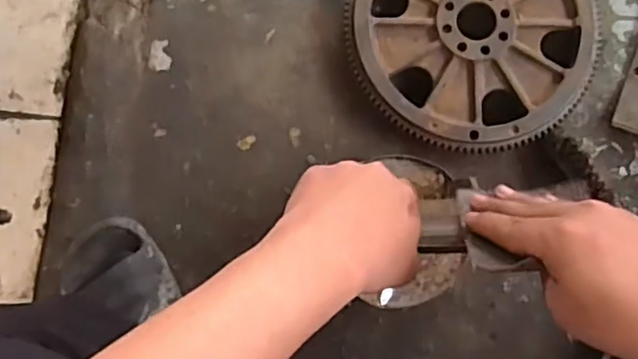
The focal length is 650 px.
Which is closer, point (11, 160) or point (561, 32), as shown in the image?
point (561, 32)

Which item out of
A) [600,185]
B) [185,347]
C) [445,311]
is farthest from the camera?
[445,311]

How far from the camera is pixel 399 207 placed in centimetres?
45.4

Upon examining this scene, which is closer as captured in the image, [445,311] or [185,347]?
[185,347]

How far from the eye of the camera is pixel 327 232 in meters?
0.40

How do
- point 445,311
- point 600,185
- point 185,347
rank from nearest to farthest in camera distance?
1. point 185,347
2. point 600,185
3. point 445,311

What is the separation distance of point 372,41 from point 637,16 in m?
0.35

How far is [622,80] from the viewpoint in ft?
2.59

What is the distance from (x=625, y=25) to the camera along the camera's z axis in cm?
79.4

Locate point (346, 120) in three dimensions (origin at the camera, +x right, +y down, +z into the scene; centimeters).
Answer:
(3.7, -7.5, 81.2)

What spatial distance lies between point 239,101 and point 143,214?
17.7 cm

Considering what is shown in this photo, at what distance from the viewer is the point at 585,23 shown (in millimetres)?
757

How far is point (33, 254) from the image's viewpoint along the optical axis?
2.747ft

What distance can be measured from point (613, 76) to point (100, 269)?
26.08 inches

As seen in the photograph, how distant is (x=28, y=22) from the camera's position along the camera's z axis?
840mm

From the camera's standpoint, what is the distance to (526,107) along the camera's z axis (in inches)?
30.00

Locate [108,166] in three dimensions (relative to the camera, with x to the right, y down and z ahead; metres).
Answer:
(-0.247, -0.018, 0.813)

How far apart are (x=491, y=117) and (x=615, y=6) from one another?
238 mm

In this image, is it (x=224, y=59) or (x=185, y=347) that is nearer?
(x=185, y=347)

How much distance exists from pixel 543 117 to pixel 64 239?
588 millimetres

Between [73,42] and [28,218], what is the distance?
0.22m

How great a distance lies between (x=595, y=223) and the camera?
0.37 meters

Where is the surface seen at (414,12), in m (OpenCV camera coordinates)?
(0.119, -0.206, 0.778)
